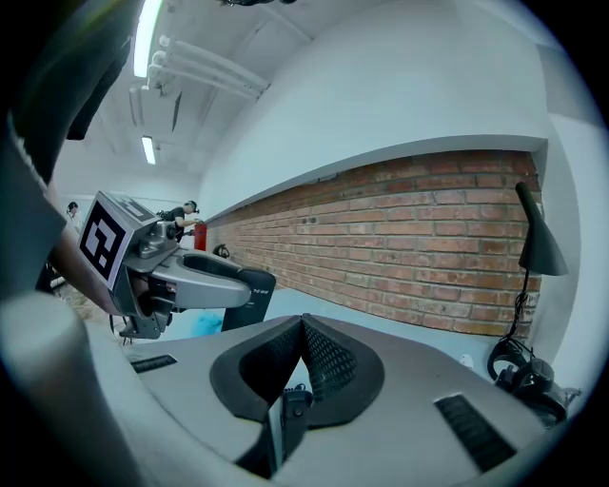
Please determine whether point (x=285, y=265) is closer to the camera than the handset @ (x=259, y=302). No
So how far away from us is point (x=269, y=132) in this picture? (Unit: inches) About 38.3 inches
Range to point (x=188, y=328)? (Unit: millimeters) About 378 millimeters
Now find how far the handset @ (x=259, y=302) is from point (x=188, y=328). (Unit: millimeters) About 472 millimeters
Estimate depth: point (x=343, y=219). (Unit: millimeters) About 696 millimeters
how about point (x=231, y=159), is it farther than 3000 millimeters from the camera No
